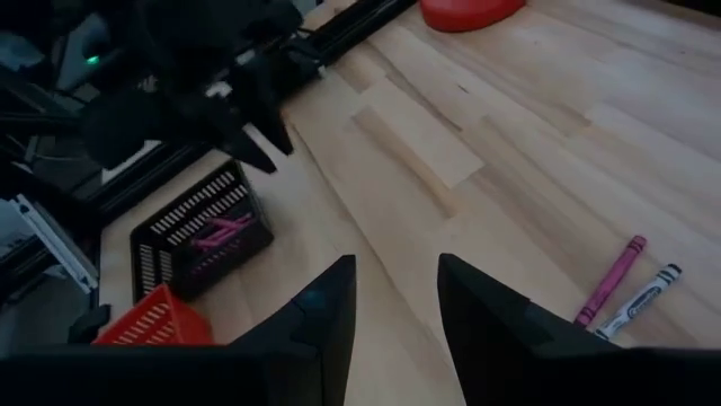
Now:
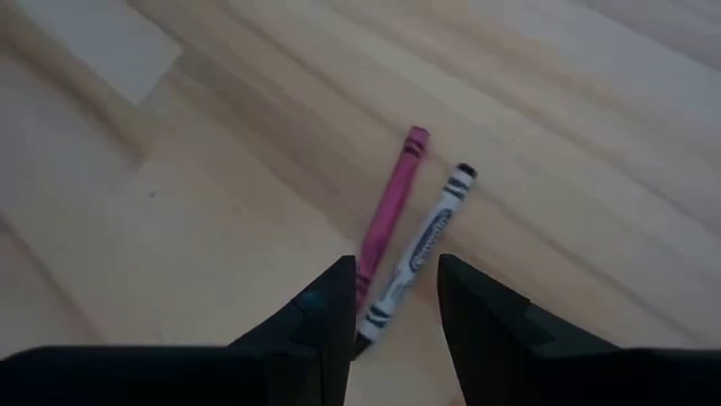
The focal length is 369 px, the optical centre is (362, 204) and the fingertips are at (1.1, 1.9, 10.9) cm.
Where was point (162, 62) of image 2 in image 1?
[470, 168]
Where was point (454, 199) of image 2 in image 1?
[664, 282]
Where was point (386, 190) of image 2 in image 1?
[613, 266]
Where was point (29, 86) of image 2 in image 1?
[388, 166]
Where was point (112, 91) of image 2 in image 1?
[436, 178]
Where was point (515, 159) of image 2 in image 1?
[715, 270]
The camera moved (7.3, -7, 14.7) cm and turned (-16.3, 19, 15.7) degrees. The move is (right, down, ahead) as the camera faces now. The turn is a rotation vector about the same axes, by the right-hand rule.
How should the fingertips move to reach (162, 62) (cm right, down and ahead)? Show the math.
Same point in image 1: (470, 168)
Lens distortion: small
Corrected for the turn = (470, 168) rotated by (16.3, -19, -15.7) degrees = (320, 47)
Disparity in x = 320 - 162 = 158 px
Pixels from centre = 320 - 362 = -42 px
Depth = (focal length * move right - pixels from centre * move ahead) / disparity = (369 * 7.3 - (-42) * 14.7) / 158 = (2693.7 - (-617.4)) / 158 = 3311.1 / 158 = 21.0 cm
Right of the camera = (x - centre x) * depth / focal length = (162 - 362) * 21.0 / 369 = -11.4 cm
Down from the camera = (y - centre y) * depth / focal length = (62 - 204) * 21.0 / 369 = -8.1 cm
Offset = (right, down, depth) - fingertips = (-11.4, -8.1, 21.0) - (1.1, 1.9, 10.9) = (-12.5, -10.0, 10.1) cm
Between the fingers? no
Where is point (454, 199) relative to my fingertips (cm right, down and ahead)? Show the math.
Same point in image 1: (664, 282)
Lens distortion: small
Corrected for the turn = (664, 282) rotated by (16.3, -19, -15.7) degrees = (495, 117)
Disparity in y = 117 - 199 = -82 px
Pixels from centre = 117 - 204 = -87 px
Depth = (focal length * move down - pixels from centre * move ahead) / disparity = (369 * (-7) - (-87) * 14.7) / (-82) = (-2583 - (-1278.9)) / (-82) = -1304.1 / (-82) = 15.9 cm
Right of the camera = (x - centre x) * depth / focal length = (454 - 362) * 15.9 / 369 = 4.0 cm
Down from the camera = (y - centre y) * depth / focal length = (199 - 204) * 15.9 / 369 = -0.2 cm
Offset = (right, down, depth) - fingertips = (4.0, -0.2, 15.9) - (1.1, 1.9, 10.9) = (2.9, -2.1, 5.0) cm
Between the fingers? no
